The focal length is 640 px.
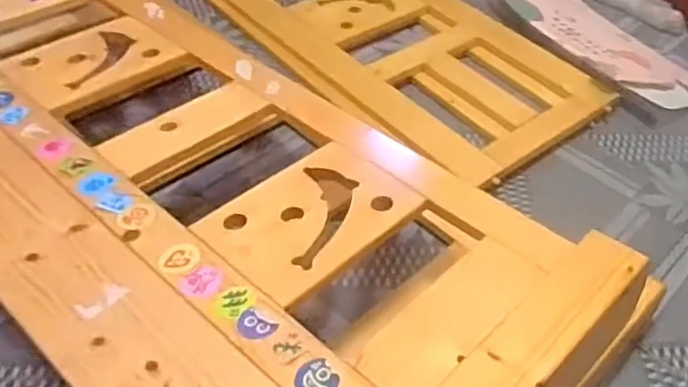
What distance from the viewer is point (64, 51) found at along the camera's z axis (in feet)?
3.333

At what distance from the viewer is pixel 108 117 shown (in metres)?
1.139

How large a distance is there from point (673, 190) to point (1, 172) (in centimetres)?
92.0

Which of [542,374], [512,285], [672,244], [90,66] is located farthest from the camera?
[90,66]

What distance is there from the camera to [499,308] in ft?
1.983

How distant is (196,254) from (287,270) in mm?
96

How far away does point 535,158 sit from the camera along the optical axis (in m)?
0.981

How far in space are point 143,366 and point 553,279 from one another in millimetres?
387

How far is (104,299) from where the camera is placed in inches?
26.17

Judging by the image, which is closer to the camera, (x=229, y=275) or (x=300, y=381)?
(x=300, y=381)

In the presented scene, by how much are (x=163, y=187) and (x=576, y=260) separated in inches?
25.25

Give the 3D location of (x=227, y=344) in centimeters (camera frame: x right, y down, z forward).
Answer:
(-10.0, 13.7, 61.3)

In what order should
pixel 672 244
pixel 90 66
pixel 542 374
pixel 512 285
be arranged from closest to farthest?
pixel 542 374, pixel 512 285, pixel 672 244, pixel 90 66

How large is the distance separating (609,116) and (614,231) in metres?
0.275

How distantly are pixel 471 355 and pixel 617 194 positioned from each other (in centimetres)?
51.8

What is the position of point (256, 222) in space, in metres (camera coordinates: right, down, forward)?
(-0.089, 0.032, 0.732)

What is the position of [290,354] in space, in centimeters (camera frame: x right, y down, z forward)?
(-4.4, 14.6, 60.1)

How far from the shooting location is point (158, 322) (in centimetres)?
64.0

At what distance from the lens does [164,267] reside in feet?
2.258

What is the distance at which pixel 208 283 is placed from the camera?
671 mm

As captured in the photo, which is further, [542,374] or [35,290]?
[35,290]

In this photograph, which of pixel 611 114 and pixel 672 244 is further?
pixel 611 114

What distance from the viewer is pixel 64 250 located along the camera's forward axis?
0.725 meters
